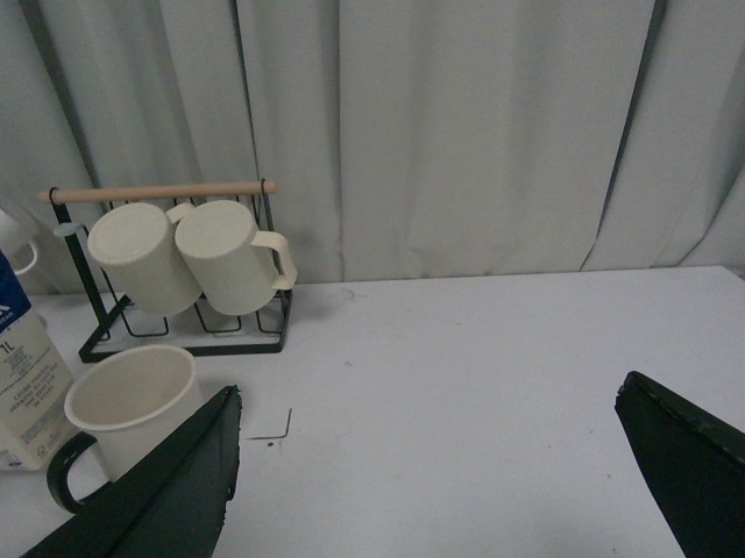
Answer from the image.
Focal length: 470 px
Question: what's the side-to-side gap from the fingers to the milk at x=23, y=373
Answer: Maybe 25.8 cm to the left.

Question: How far should I advance the hand so its fingertips are level with the cup at x=122, y=400?
Answer: 21.6 cm or so.

Question: how much to nudge the hand left or right for the cup at x=122, y=400
Answer: It's 22.4 cm to the left.

Question: From the camera's perspective on the wrist, up or down to point at the cup at x=122, y=400?
Answer: Needs to go down.

Question: Question for the scene: gripper goes 40 cm ahead in its facing direction — is the milk at x=23, y=373 still beyond it?
Answer: Nope.

